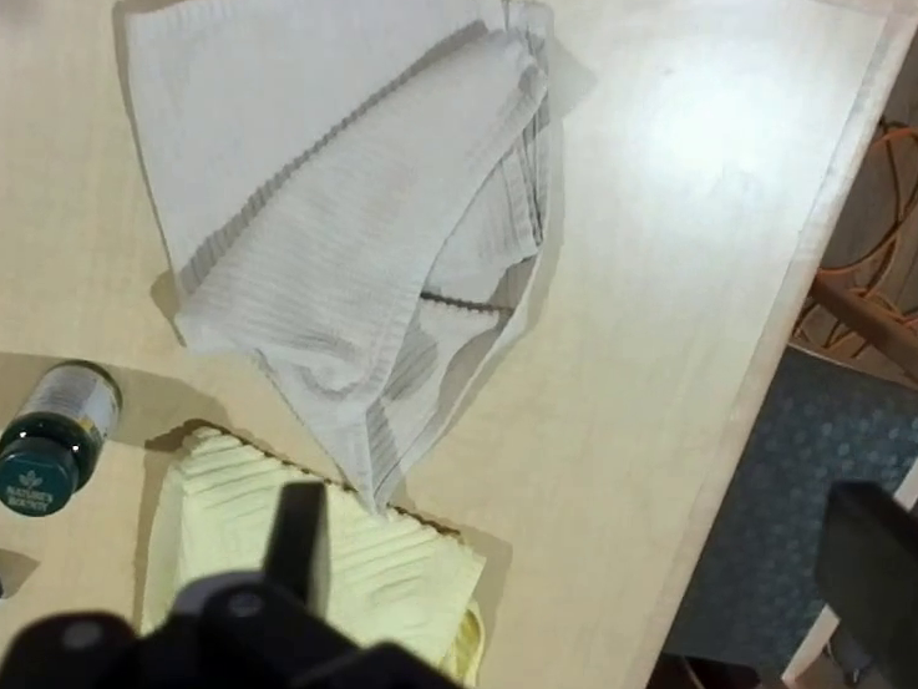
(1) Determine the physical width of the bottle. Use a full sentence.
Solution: The real-world width of the bottle is close to 4.7 cm.
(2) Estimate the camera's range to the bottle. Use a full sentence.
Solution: From the lens, the bottle is about 46.8 cm away.
